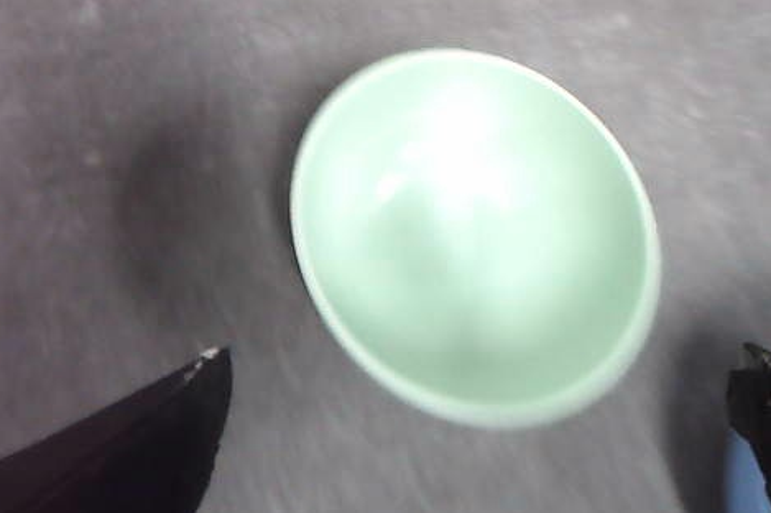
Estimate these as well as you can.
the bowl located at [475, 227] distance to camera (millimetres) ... 324
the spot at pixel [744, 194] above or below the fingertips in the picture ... above
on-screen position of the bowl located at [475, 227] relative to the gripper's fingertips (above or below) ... above
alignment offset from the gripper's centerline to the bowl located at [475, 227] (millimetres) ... left 4 and down 44
